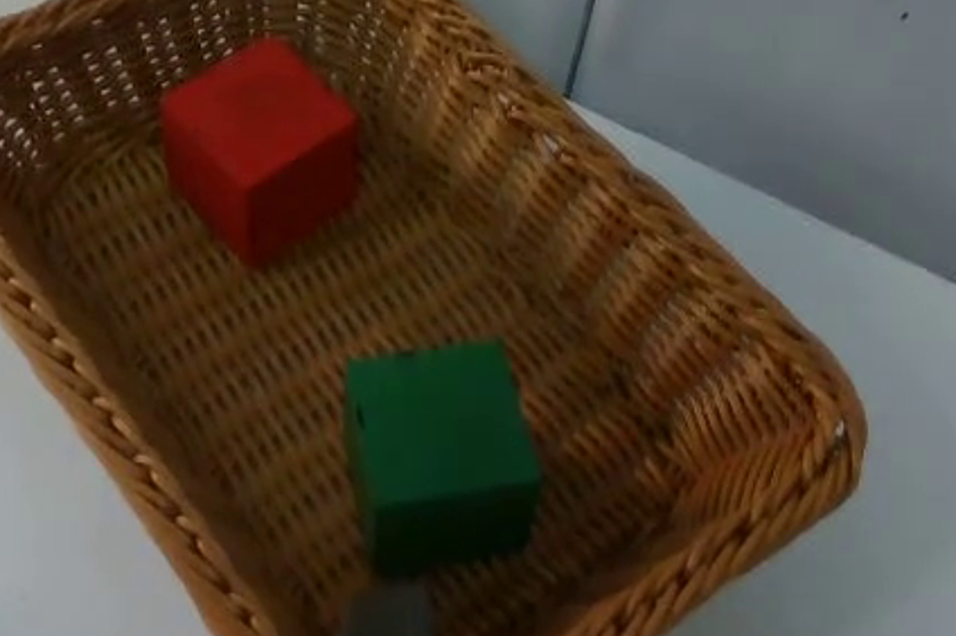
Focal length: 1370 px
width of the green cube at column 436, row 436 in scene: 5.3 cm
breadth of the red cube at column 262, row 143: 6.7 cm
distance camera to the green cube at column 436, row 436: 39.8 cm
the basket depth value: 44.7 cm
